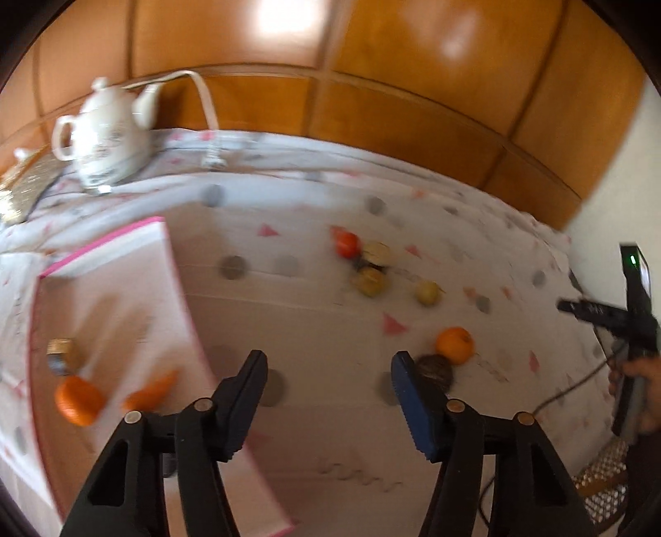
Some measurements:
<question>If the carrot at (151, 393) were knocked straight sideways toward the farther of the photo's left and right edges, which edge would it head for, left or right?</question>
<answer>right</answer>
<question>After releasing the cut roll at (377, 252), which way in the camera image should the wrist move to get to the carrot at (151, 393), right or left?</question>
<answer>left</answer>
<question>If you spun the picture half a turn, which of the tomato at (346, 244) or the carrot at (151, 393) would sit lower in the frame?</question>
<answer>the tomato</answer>
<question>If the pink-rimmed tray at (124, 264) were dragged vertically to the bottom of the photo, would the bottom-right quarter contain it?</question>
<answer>no</answer>
